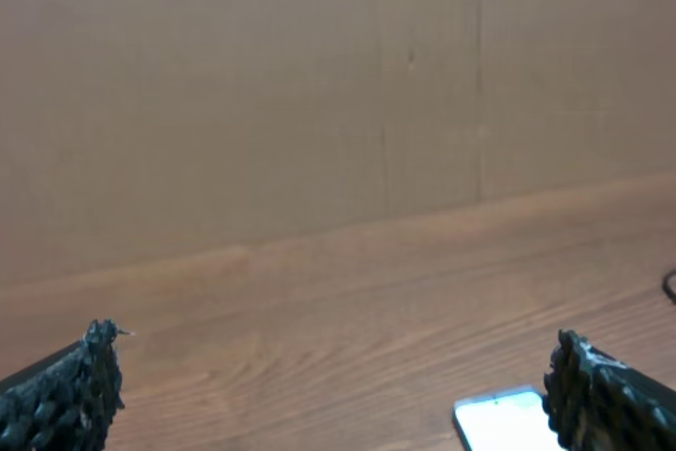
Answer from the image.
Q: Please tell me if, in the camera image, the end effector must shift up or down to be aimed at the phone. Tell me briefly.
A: In the wrist camera frame, the gripper points at the phone by going down.
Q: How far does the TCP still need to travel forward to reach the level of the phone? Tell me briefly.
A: To be level with the phone, the gripper must still advance 181mm.
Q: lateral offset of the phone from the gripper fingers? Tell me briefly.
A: The sideways correction needed to align the end effector with the phone is 129mm right.
